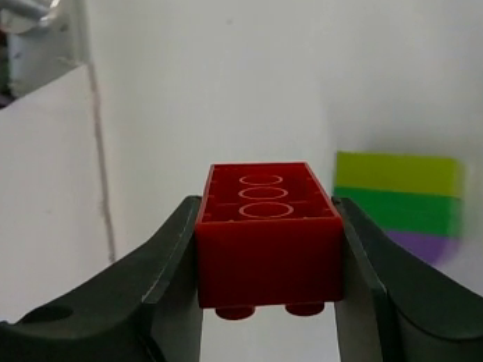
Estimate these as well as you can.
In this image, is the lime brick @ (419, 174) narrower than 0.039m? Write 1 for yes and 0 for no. 1
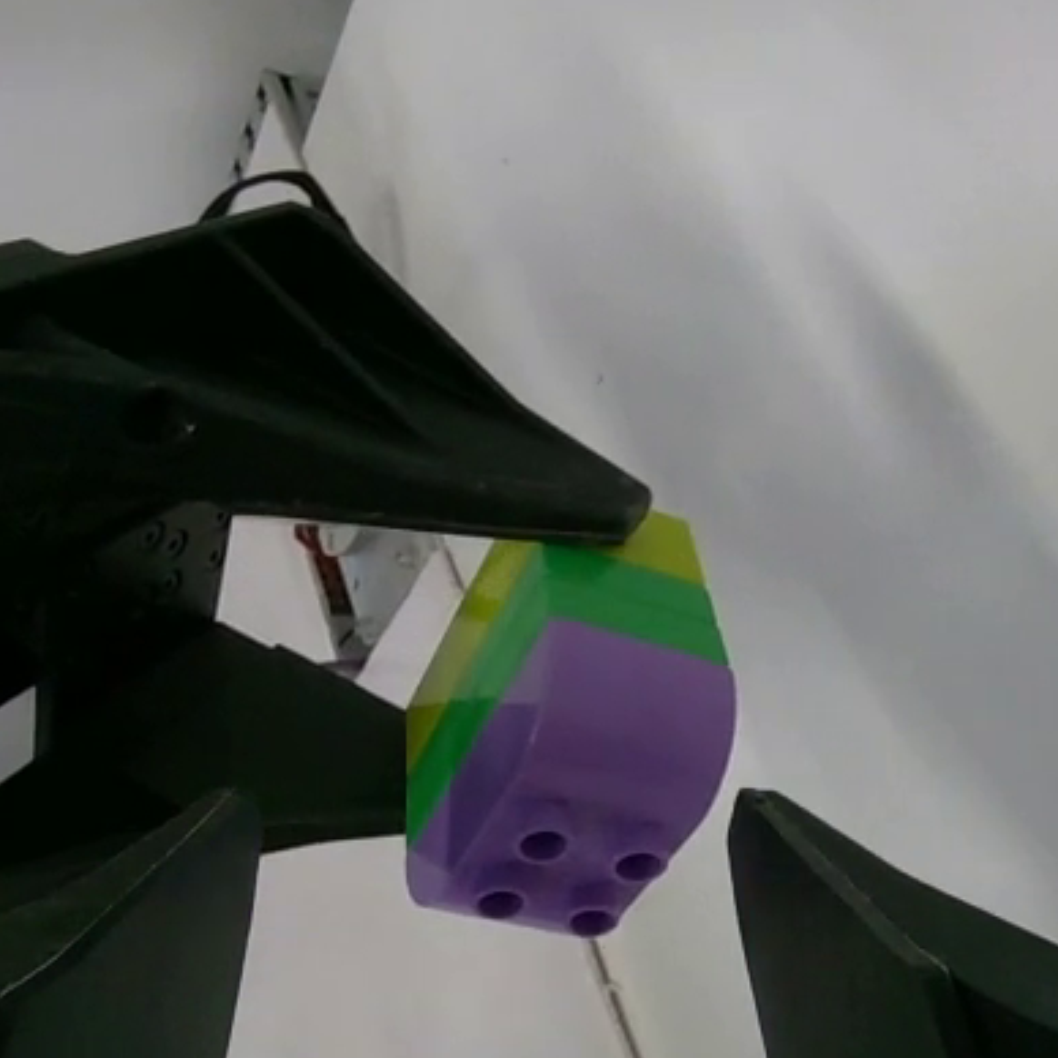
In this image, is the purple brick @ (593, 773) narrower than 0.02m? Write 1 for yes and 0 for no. 0
